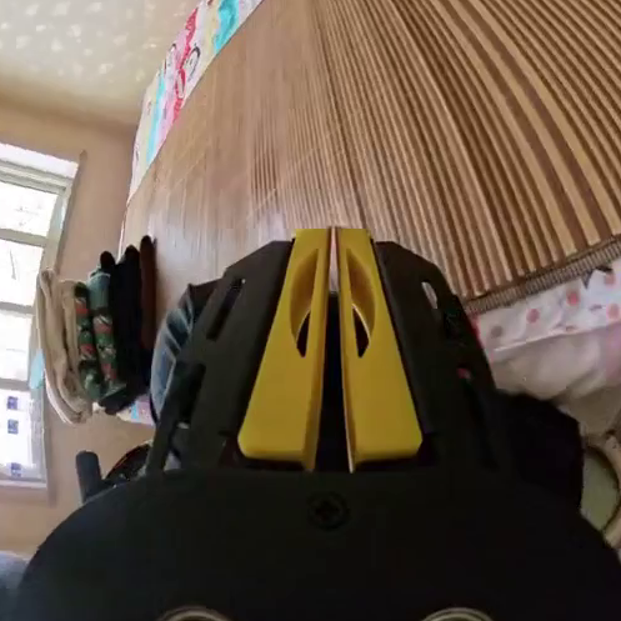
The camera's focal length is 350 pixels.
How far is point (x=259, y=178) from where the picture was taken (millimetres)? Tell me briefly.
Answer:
Looking through the camera, point (x=259, y=178) is about 511 millimetres away.
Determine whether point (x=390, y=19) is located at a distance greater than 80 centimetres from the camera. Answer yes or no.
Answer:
no
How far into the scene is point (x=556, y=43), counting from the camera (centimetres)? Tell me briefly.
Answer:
The camera is separated from point (x=556, y=43) by 18.1 centimetres.
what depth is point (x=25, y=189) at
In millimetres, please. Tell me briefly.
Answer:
The camera is separated from point (x=25, y=189) by 1718 millimetres.
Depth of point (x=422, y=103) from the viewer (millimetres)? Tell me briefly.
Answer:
From the lens, point (x=422, y=103) is about 285 millimetres away.
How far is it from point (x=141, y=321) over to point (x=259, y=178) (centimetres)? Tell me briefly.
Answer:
A straight line from point (x=141, y=321) to point (x=259, y=178) would be 56.8 centimetres long.
